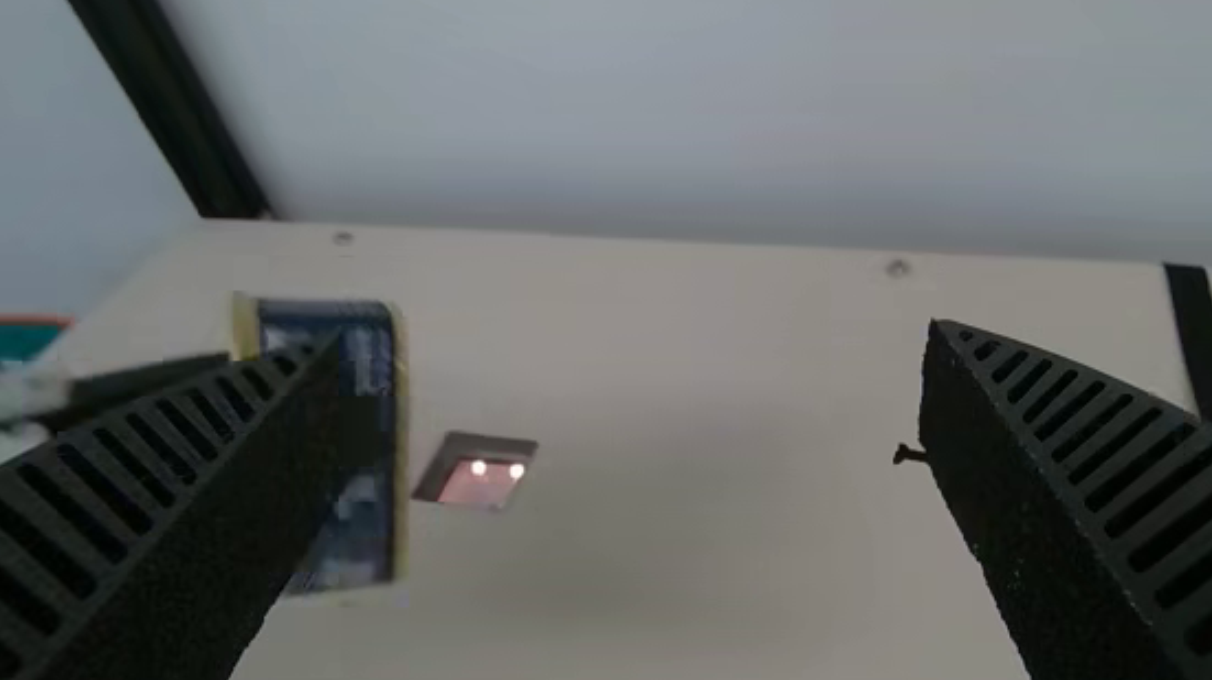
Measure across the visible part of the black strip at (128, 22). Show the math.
True size ≈ 6.0 cm
Endpoints: (94, 41), (160, 5)
Size in the image = √((160 − 94)² + (41 − 5)²) = 75 px
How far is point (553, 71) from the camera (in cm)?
62.8
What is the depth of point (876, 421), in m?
0.490
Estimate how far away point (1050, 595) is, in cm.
8.7
